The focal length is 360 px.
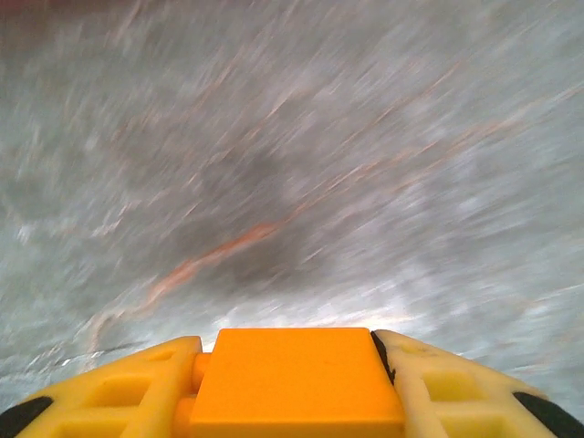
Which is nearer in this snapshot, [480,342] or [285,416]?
[285,416]

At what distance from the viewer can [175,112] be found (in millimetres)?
130

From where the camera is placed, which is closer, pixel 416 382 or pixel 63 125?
pixel 416 382

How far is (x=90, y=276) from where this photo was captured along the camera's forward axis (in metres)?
0.132

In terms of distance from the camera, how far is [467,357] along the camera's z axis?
157mm

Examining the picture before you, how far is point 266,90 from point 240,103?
0.036 ft

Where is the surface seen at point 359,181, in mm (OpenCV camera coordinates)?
(28, -15, 141)

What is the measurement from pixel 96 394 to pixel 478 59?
166 millimetres

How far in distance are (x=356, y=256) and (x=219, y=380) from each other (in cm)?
8.8

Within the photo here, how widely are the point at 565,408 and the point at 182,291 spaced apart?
183 millimetres

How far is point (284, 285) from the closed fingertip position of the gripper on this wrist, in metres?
0.049

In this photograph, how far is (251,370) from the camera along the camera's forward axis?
71 millimetres

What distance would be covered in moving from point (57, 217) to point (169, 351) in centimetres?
8.0

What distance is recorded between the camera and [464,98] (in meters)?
0.143

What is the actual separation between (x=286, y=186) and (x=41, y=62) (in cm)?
9.5

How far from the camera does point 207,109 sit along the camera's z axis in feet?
0.430

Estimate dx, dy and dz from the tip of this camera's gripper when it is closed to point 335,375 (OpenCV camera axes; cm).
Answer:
(0.8, -0.4, -2.3)

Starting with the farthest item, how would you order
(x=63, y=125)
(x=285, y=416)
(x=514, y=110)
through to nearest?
(x=514, y=110)
(x=63, y=125)
(x=285, y=416)

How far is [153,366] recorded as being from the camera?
0.240ft

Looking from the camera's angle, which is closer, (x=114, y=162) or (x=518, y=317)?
(x=114, y=162)

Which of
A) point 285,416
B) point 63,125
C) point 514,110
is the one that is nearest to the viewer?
point 285,416

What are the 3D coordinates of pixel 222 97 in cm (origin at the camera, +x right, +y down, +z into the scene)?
(-2.4, -4.5, 13.1)

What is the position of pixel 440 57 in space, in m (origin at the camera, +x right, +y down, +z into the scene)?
(0.060, -0.064, 0.140)

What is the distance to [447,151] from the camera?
14.5cm

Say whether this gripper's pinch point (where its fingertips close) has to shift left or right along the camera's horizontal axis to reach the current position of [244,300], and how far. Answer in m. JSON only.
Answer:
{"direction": "left", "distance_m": 0.018}

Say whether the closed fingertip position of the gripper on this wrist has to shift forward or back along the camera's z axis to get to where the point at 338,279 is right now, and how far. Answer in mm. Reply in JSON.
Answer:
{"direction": "forward", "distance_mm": 51}

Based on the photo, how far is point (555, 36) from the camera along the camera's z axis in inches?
5.71
